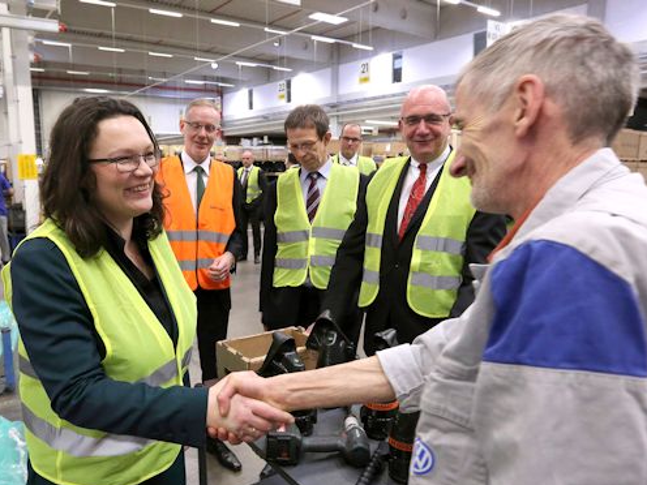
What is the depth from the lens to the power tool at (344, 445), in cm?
141.0
